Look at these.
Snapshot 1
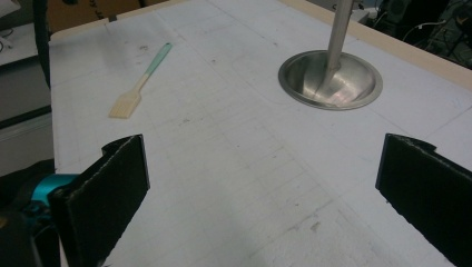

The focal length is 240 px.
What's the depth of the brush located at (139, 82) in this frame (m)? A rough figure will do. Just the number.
0.39
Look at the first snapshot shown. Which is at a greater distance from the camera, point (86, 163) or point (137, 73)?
point (137, 73)
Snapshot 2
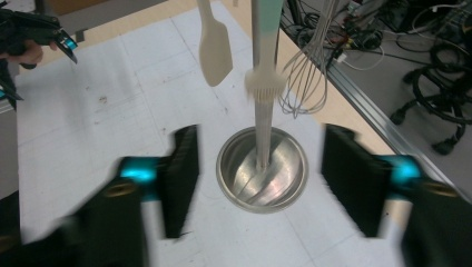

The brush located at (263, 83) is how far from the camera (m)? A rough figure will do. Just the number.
0.21
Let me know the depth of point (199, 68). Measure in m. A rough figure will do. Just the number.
0.50
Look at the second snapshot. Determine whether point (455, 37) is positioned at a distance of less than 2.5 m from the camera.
yes
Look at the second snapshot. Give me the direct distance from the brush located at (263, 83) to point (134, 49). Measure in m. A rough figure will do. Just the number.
0.45
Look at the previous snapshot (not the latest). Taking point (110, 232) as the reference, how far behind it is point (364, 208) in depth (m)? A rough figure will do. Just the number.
0.15
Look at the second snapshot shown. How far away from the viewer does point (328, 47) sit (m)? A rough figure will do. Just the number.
1.33
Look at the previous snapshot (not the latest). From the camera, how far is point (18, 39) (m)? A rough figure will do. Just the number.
1.87
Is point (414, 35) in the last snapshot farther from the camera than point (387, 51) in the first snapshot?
yes
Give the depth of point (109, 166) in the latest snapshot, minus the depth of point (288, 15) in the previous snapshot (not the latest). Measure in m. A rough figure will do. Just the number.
-0.11
